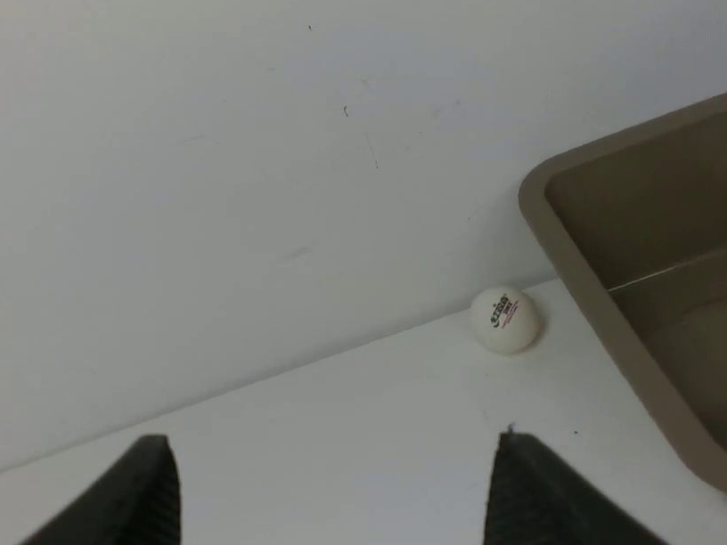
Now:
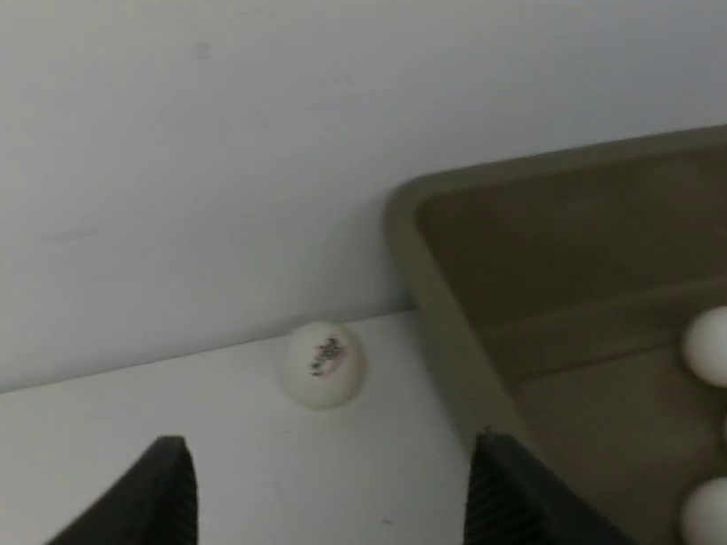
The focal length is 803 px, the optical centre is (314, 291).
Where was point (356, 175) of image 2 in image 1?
[494, 169]
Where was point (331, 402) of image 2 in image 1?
[520, 348]
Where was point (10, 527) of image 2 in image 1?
[293, 462]
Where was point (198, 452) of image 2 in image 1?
[416, 399]
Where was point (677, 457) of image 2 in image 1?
out of view
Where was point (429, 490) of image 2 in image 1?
[604, 406]
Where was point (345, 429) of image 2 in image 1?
[530, 369]
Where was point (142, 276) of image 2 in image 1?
[353, 277]
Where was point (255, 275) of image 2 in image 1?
[439, 262]
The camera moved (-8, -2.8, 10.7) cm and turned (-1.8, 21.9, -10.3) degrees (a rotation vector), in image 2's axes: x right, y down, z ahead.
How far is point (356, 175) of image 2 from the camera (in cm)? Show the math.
Same point in image 1: (494, 169)
Lens distortion: small
With the camera's turn undone = (494, 169) rotated by (1.8, -21.9, 10.3) degrees = (206, 151)
Shift in x = 206 - 356 = -150 px
Pixels from centre = 206 - 314 = -108 px
Depth = (focal length * move right - pixels from centre * move ahead) / shift = (803 * (-8) - (-108) * 10.7) / (-150) = (-6424 - (-1155.6)) / (-150) = -5268.4 / (-150) = 35.1 cm
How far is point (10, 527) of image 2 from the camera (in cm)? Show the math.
Same point in image 1: (293, 462)
Lens distortion: small
With the camera's turn undone = (293, 462) rotated by (1.8, -21.9, 10.3) degrees = (-63, 414)
Shift in y = 414 - 527 = -113 px
Pixels from centre = 414 - 291 = 123 px
Depth = (focal length * move down - pixels from centre * move ahead) / shift = (803 * (-2.8) - 123 * 10.7) / (-113) = (-2248.4 - 1316.1) / (-113) = -3564.5 / (-113) = 31.5 cm
